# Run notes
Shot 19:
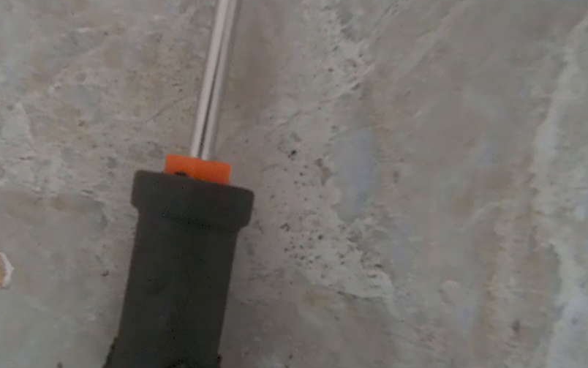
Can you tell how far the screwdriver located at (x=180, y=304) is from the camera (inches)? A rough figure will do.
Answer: 4
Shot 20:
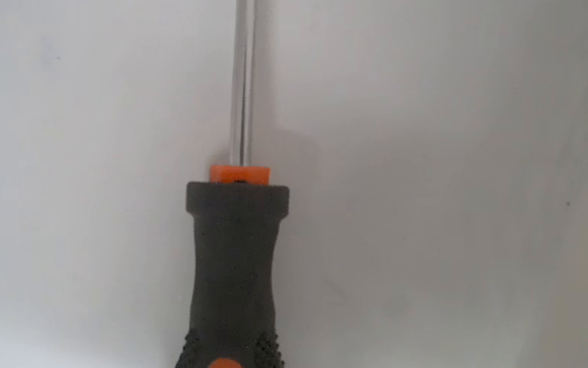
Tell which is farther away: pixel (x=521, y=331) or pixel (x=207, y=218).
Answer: pixel (x=521, y=331)
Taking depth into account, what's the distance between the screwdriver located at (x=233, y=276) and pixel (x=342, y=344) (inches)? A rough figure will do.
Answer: 2
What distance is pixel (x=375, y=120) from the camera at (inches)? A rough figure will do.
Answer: 5
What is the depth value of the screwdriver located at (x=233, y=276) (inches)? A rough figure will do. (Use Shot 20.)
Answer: 4
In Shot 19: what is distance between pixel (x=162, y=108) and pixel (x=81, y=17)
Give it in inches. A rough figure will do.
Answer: 1
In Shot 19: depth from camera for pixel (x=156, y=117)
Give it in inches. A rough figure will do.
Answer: 4
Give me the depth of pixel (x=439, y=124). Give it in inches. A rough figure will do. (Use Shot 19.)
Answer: 5
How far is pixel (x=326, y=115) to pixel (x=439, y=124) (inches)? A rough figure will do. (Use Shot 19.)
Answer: 1
